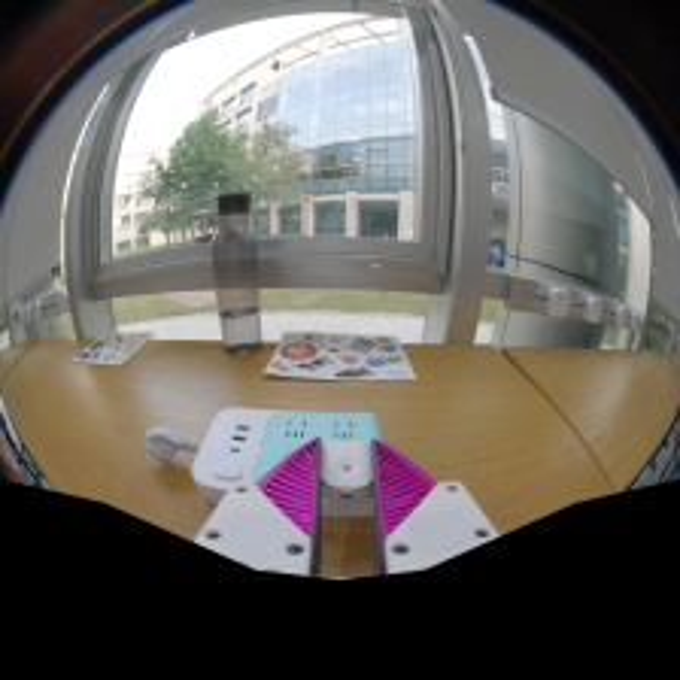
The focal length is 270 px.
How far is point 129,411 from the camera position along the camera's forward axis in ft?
0.832

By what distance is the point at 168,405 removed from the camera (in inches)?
11.03

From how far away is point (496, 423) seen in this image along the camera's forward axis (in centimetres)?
26.8

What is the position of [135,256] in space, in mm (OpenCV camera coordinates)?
(-494, -199, 467)

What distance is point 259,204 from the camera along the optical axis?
46.3cm

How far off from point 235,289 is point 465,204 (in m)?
0.404

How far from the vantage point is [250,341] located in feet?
1.342

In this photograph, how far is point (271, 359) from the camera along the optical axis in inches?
15.58

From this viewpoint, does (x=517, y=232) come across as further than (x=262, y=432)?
Yes

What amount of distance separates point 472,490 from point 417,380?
0.187 m

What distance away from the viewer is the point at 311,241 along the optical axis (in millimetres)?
474

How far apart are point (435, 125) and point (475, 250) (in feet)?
0.889

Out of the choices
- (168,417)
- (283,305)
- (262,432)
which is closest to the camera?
(262,432)

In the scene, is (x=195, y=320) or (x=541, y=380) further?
(x=195, y=320)

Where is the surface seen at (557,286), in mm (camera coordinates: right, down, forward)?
(527, -127, 471)

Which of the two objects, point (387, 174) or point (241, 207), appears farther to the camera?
point (387, 174)

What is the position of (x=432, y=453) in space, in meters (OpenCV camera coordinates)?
(0.091, 0.113, 0.235)

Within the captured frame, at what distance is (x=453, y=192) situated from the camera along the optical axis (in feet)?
1.326

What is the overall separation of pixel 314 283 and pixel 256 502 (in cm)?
43.2

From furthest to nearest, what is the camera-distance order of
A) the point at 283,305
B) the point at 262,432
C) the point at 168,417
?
the point at 283,305 > the point at 168,417 > the point at 262,432

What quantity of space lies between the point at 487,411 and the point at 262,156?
1.912 ft

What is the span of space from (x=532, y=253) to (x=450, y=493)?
4.667 feet

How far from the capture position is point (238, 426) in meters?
0.222
